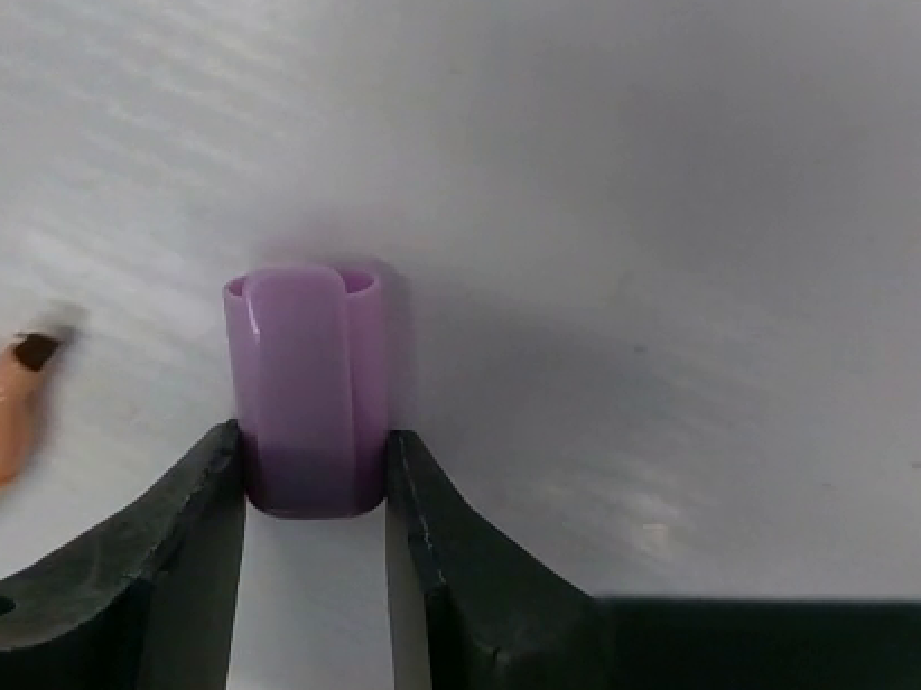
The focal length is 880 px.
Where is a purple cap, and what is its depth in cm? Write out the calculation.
Location: (308, 321)
Endpoints: (235, 395), (385, 388)
Size in pixels = √((385 - 235)² + (395 - 388)²) = 150 px
Real size ≈ 2.4 cm
Depth = focal length · real size / size in pixels = 880 · 2.4 / 150 = 14.1 cm
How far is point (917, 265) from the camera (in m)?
0.13
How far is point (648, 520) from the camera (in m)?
0.15
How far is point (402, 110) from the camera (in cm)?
12.9
